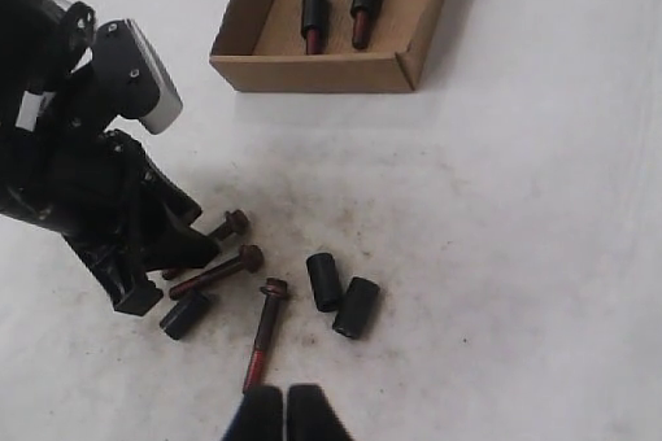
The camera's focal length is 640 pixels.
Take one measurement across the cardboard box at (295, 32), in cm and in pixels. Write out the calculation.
Physical span ≈ 16.3 cm
Opposite edges: (218, 32), (434, 32)
Apparent span = 434 − 218 = 216 px
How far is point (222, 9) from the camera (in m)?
0.559
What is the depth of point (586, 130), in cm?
37.0
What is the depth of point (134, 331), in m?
0.454
